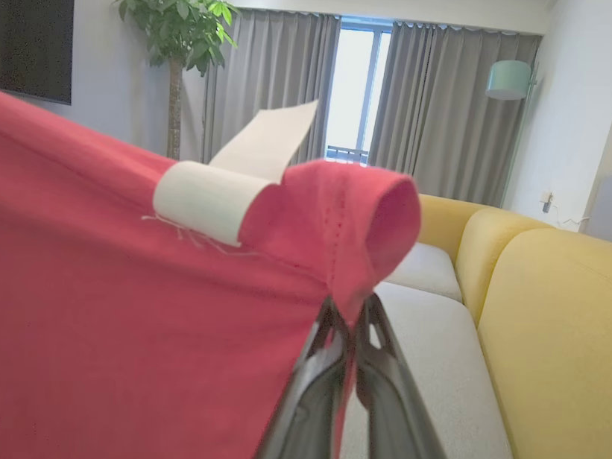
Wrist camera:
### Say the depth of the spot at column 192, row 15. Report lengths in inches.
114.1

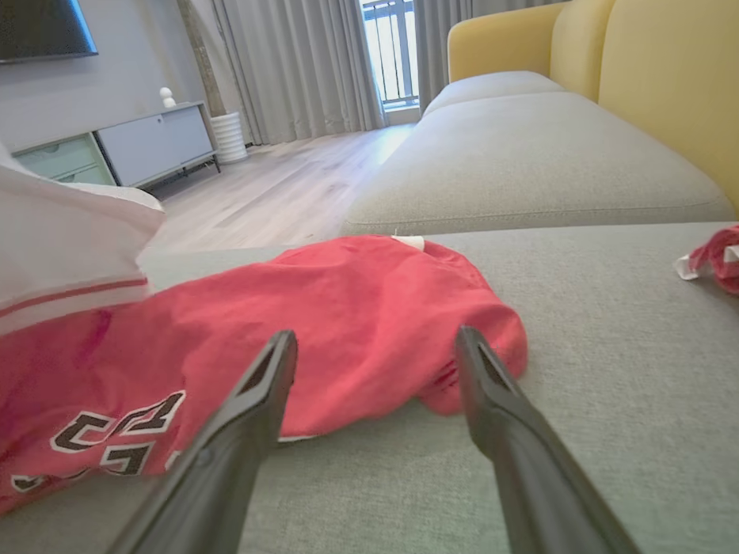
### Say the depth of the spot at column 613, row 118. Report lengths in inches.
33.6

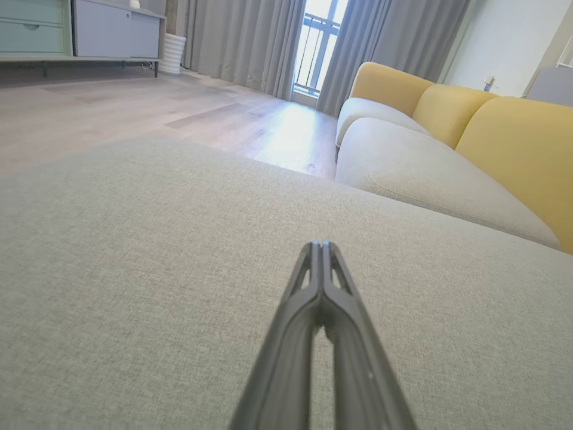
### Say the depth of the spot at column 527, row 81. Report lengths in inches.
60.4

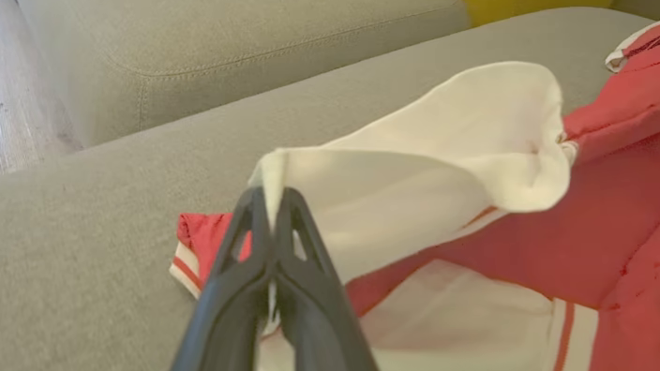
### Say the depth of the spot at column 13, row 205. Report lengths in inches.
10.0

